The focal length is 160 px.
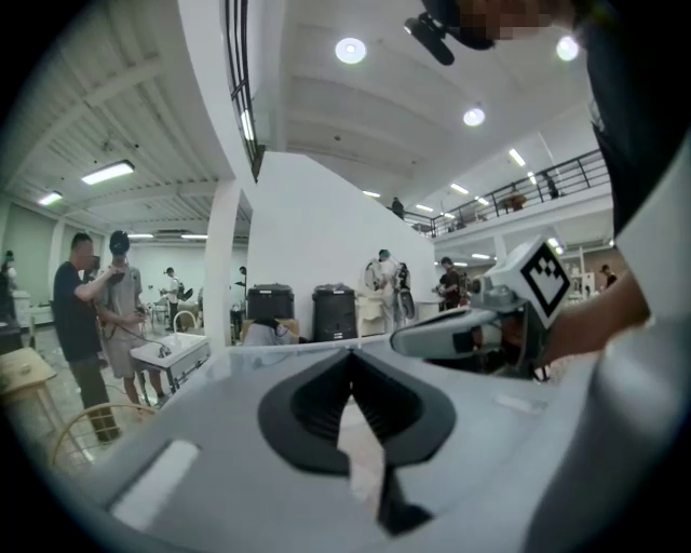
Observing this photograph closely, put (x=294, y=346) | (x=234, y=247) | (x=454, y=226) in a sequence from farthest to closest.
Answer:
1. (x=454, y=226)
2. (x=234, y=247)
3. (x=294, y=346)

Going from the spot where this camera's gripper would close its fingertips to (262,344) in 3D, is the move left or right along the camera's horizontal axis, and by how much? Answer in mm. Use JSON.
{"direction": "left", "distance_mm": 754}

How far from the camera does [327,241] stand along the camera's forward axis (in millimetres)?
2978

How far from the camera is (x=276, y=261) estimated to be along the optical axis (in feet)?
8.611

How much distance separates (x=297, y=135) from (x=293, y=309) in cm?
601.9

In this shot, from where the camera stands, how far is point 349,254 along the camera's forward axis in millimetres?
3116

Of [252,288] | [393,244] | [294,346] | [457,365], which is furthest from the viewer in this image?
[393,244]

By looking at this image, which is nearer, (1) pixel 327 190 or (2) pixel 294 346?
(2) pixel 294 346

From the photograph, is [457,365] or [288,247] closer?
[457,365]

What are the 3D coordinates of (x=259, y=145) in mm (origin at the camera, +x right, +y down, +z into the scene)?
(-1900, -2682, 2723)

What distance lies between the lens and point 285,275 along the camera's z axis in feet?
8.695

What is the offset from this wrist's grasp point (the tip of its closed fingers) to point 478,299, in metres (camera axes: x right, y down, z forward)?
(0.143, -0.019, 0.047)

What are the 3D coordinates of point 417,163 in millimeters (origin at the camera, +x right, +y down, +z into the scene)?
(2925, -4517, 5868)

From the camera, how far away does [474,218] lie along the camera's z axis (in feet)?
16.092

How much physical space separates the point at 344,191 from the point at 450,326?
3531mm

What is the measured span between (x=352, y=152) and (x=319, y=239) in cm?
492.2

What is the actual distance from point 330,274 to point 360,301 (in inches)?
28.70

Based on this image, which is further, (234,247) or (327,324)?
(234,247)

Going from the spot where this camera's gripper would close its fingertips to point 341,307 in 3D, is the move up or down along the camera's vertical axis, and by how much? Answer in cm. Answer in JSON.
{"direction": "down", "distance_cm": 43.4}

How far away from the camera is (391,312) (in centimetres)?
281.2

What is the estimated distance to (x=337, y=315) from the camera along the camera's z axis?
205.2 centimetres

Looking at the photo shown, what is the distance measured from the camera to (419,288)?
3.729m

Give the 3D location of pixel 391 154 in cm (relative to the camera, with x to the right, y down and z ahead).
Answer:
(170.9, -456.7, 554.6)

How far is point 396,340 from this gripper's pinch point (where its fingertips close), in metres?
0.063

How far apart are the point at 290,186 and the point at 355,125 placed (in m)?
3.716

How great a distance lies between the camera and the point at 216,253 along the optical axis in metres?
1.520

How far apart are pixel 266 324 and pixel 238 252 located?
435.2 centimetres
